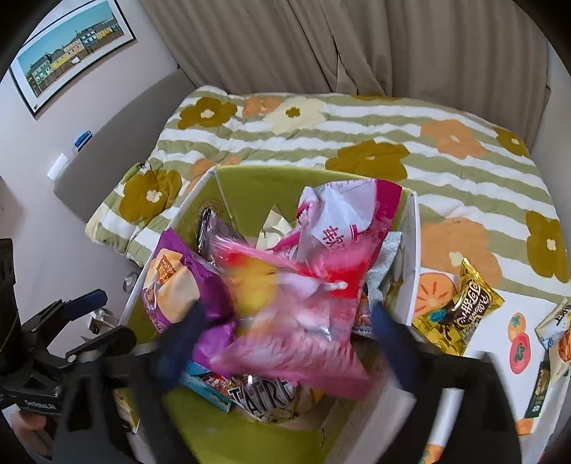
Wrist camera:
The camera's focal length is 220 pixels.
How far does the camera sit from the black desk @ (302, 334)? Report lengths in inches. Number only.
not in view
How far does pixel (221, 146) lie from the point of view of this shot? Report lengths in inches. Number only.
34.1
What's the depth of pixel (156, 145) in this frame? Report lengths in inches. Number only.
34.6
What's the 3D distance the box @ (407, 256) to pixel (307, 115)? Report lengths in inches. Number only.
33.8
